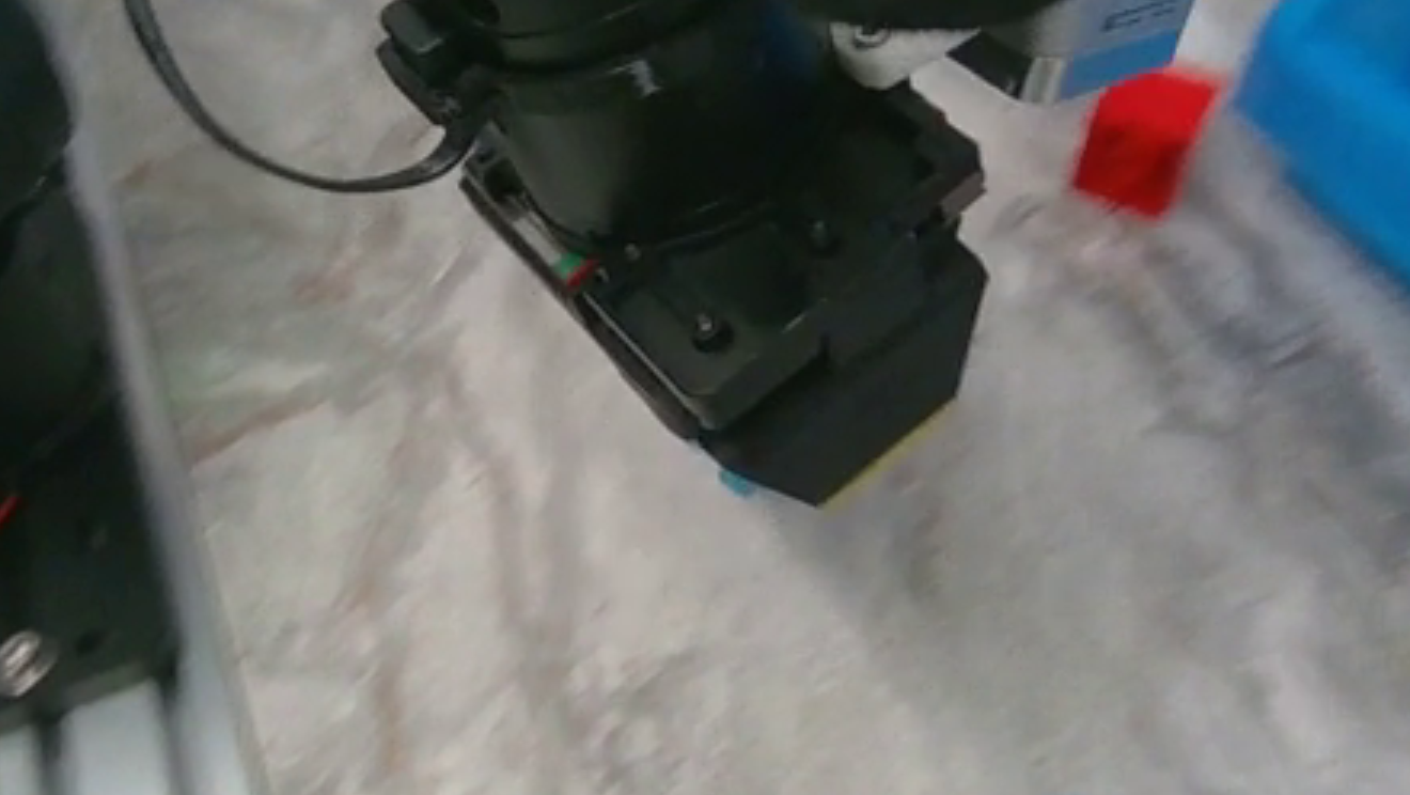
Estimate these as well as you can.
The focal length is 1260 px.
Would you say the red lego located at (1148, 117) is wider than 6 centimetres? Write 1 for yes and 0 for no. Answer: 0
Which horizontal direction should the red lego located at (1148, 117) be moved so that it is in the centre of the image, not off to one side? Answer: left
